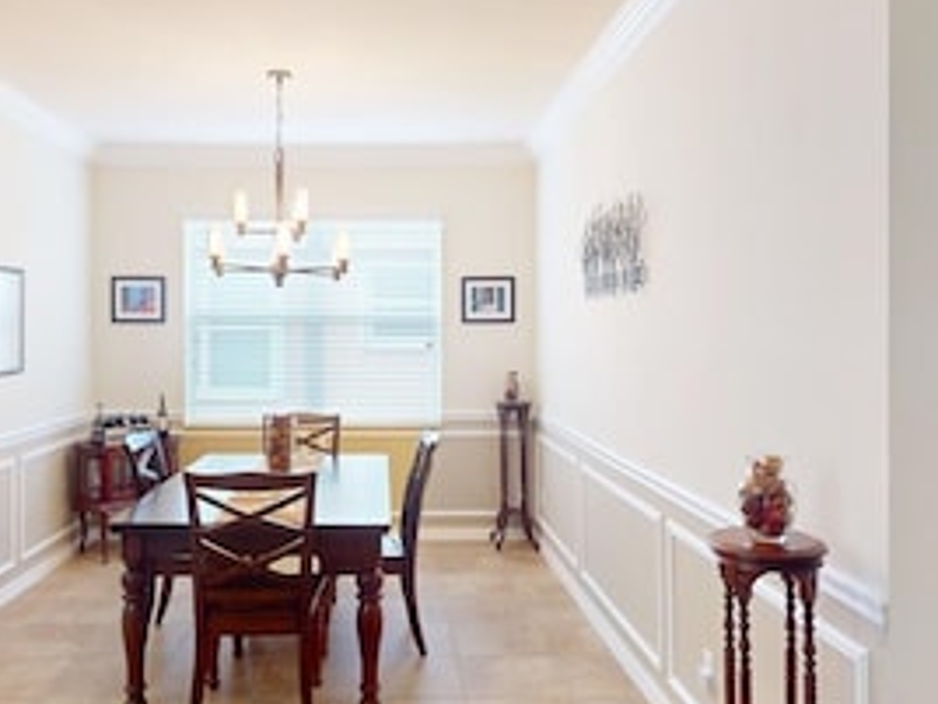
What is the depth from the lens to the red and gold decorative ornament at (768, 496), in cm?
200.6
